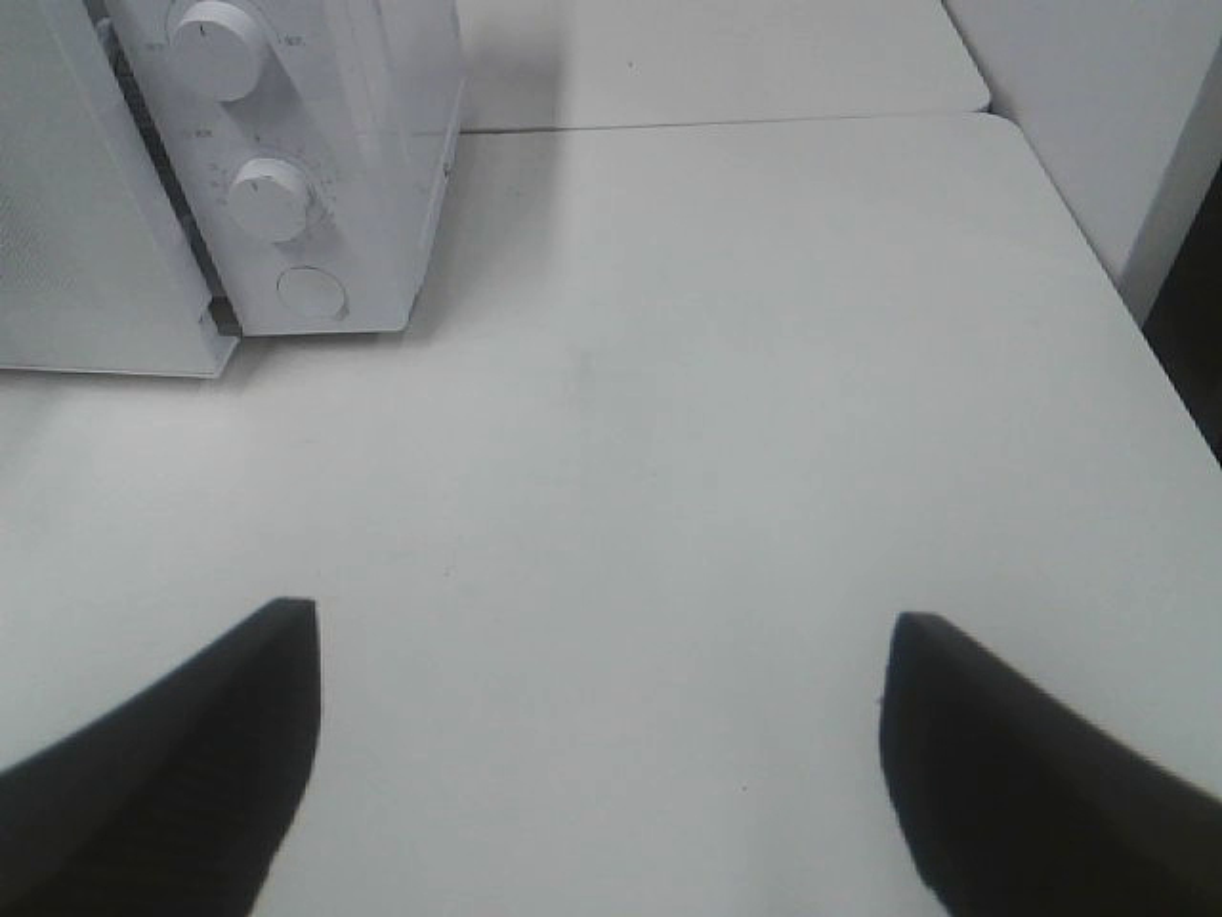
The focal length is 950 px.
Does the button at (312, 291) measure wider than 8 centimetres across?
no
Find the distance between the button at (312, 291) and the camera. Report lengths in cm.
approximately 50.7 centimetres
